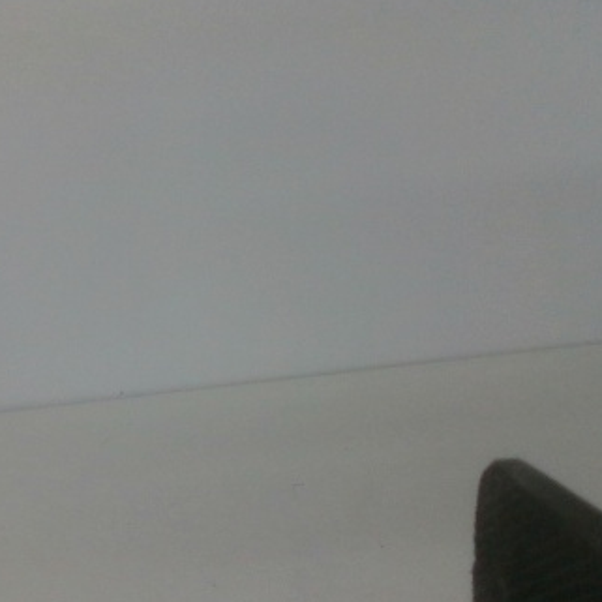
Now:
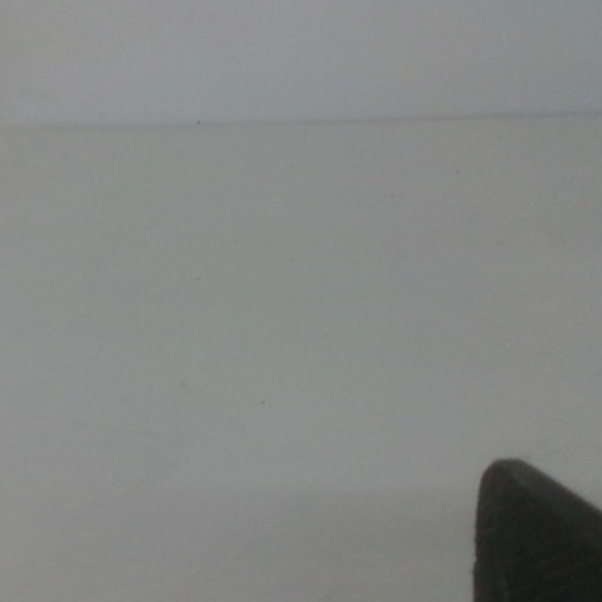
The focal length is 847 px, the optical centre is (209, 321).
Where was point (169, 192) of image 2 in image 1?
[106, 496]
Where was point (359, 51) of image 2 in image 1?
[256, 329]
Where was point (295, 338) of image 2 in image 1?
out of view
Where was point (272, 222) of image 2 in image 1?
[198, 533]
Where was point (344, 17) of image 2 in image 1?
[240, 306]
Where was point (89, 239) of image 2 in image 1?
[41, 571]
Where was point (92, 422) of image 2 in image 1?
out of view
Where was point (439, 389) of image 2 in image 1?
out of view
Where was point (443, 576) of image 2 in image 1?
out of view
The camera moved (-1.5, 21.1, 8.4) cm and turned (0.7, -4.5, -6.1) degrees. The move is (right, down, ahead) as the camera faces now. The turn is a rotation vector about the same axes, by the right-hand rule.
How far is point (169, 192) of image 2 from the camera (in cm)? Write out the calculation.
Match in image 1: (106, 496)
Lens distortion: small
Without the rotation = (106, 496) rotated by (-0.7, 4.5, 6.1) degrees = (154, 497)
Disparity in y = 497 − 192 = 305 px
Pixels from centre = 497 − 321 = 176 px
Depth = (focal length × move down − pixels from centre × move ahead) / disparity = (847 × 21.1 − 176 × 8.4) / 305 = (17871.7 − 1478.4) / 305 = 16393.3 / 305 = 53.7 cm
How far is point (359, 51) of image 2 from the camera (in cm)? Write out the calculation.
Match in image 1: (256, 329)
Lens distortion: small
Without the rotation = (256, 329) rotated by (-0.7, 4.5, 6.1) degrees = (321, 348)
Disparity in y = 348 − 51 = 297 px
Pixels from centre = 348 − 321 = 27 px
Depth = (focal length × move down − pixels from centre × move ahead) / disparity = (847 × 21.1 − 27 × 8.4) / 297 = (17871.7 − 226.8) / 297 = 17644.9 / 297 = 59.4 cm
